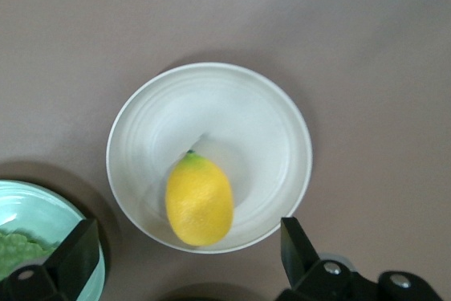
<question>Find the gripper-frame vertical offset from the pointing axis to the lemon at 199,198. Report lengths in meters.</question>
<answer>0.031 meters down.</answer>
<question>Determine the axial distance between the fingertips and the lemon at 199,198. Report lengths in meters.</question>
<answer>0.106 meters forward.</answer>
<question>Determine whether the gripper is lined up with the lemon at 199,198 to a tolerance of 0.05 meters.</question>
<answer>yes</answer>
